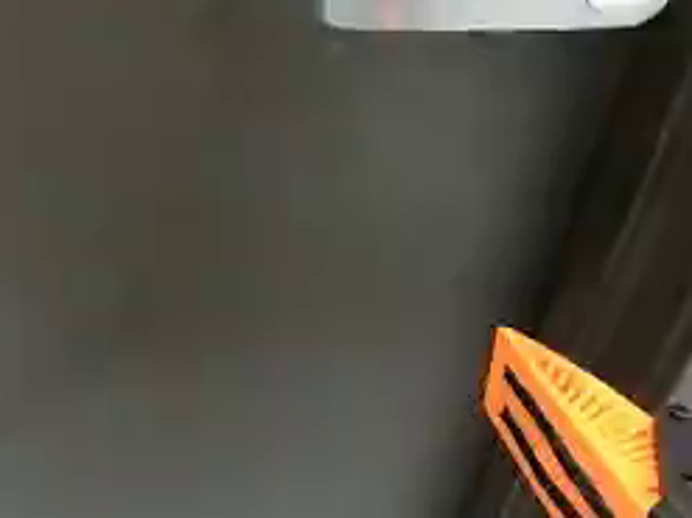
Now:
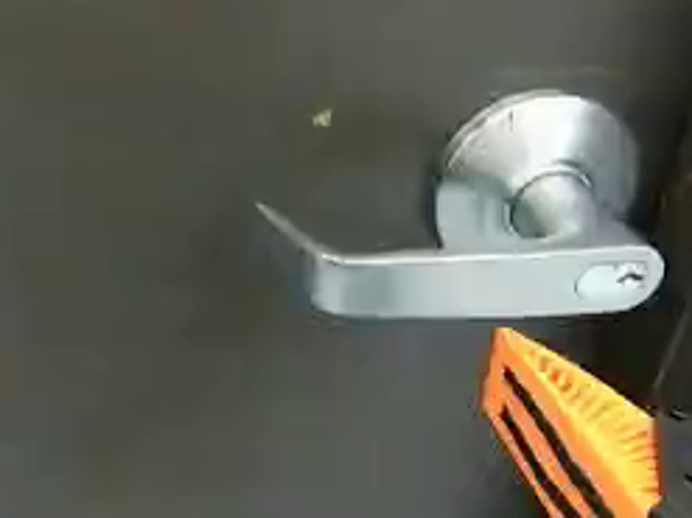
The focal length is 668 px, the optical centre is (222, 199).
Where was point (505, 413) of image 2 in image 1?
on the gripper
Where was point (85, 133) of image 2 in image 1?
out of view
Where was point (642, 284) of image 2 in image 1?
out of view
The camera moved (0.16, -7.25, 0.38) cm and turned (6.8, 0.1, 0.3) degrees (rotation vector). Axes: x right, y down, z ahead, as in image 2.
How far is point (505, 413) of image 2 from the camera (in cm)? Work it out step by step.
Match in image 1: it moves with the camera, so can't triangulate
Depth ≈ 17.4 cm
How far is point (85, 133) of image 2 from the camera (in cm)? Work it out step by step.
Match in image 1: out of view, so can't triangulate
Depth ≈ 26.6 cm
